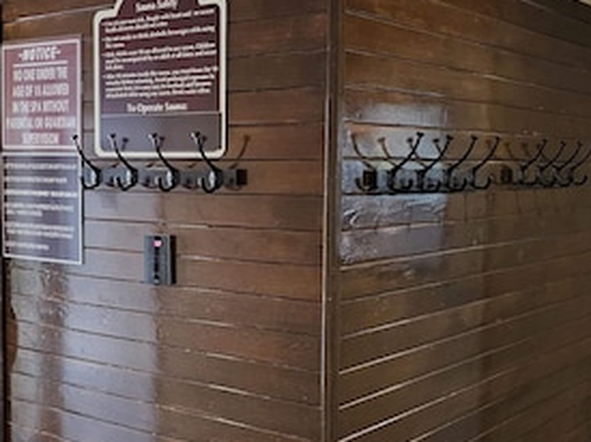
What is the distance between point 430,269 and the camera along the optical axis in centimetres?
232

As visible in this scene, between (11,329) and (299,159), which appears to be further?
(11,329)

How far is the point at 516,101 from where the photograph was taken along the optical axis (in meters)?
2.68

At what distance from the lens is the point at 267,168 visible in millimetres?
2020

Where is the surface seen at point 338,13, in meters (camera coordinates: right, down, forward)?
(0.09, -0.44, 1.92)

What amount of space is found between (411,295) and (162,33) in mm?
891

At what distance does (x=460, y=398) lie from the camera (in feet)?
8.20

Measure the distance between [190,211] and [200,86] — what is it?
0.30 meters

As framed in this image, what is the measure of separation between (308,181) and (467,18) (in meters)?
0.77

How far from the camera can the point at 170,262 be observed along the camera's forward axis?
2185 mm

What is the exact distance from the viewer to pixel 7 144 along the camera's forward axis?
8.36 ft

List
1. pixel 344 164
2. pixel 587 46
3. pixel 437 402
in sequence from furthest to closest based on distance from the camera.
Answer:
pixel 587 46, pixel 437 402, pixel 344 164

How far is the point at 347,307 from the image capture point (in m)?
2.01

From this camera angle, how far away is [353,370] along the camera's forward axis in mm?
2040

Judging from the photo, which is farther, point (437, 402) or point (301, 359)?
point (437, 402)

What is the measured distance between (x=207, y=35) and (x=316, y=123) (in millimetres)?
371

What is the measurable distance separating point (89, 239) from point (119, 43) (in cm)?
52

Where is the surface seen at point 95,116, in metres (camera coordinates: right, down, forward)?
(-0.52, -0.27, 2.32)

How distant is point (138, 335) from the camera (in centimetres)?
227

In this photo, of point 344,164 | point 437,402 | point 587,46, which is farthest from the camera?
point 587,46

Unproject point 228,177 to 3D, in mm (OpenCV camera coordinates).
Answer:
(-155, -101, 2072)

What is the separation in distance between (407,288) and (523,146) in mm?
749
